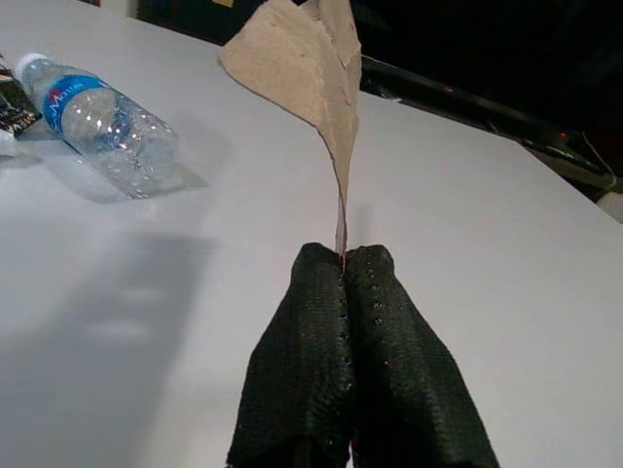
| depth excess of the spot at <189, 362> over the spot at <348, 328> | 11.0 cm |
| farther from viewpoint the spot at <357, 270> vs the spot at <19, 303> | the spot at <19, 303> |
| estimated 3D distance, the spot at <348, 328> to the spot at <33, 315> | 16.8 cm |
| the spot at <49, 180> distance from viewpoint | 24.9 cm |
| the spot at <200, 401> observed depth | 16.6 cm |
